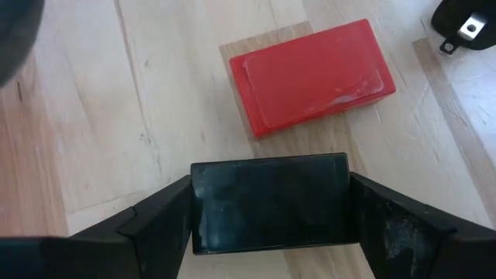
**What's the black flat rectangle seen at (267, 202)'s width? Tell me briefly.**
Maybe 3 cm.

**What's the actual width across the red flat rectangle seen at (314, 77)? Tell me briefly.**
Looks like 3 cm.

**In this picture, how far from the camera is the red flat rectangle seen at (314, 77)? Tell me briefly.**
10 cm or so.

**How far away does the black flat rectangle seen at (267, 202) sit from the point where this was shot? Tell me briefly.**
9 cm from the camera.

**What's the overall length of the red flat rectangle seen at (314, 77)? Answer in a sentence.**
It's about 6 cm long.

